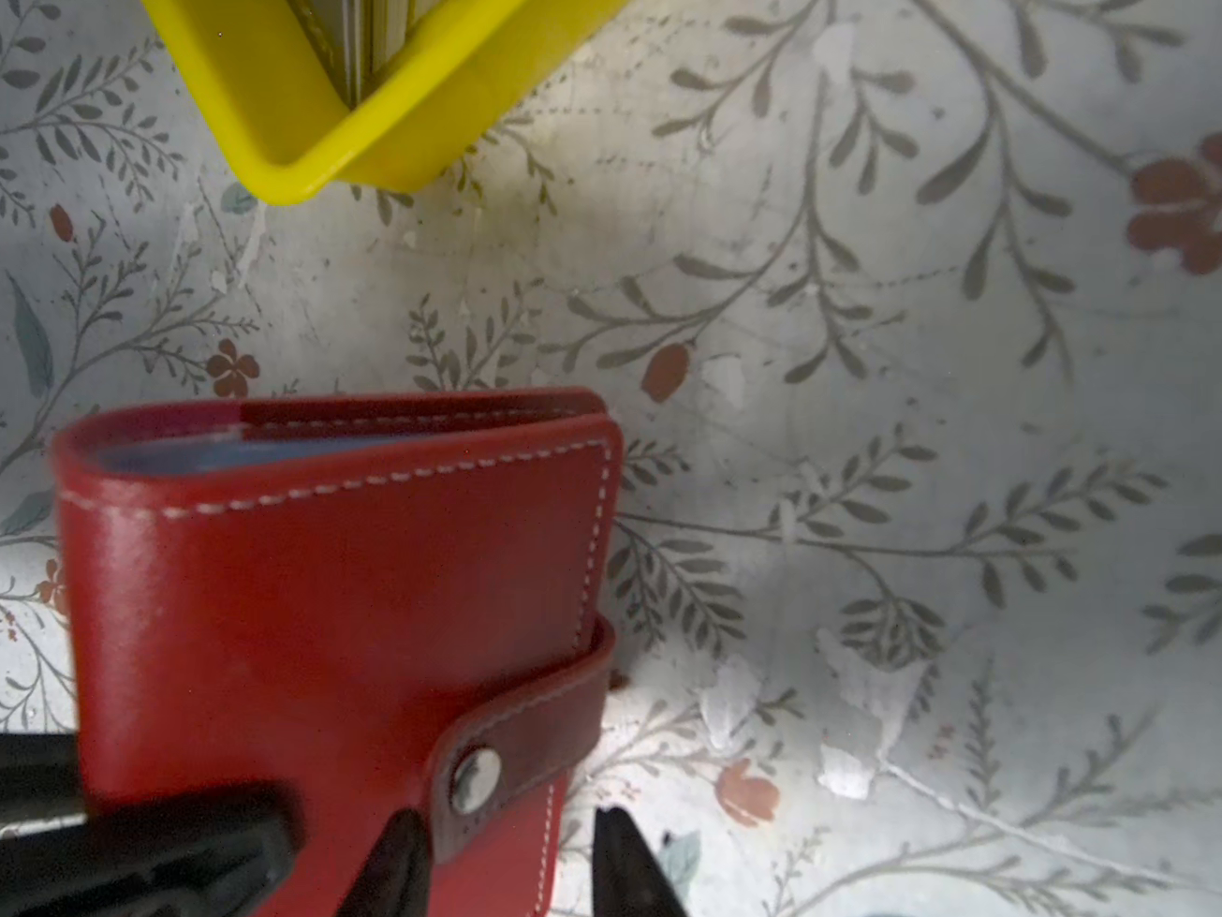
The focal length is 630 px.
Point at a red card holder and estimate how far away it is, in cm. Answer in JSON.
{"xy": [331, 564], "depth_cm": 7.4}
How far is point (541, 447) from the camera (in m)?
0.085
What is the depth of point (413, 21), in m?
0.120
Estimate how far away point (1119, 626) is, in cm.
10.2
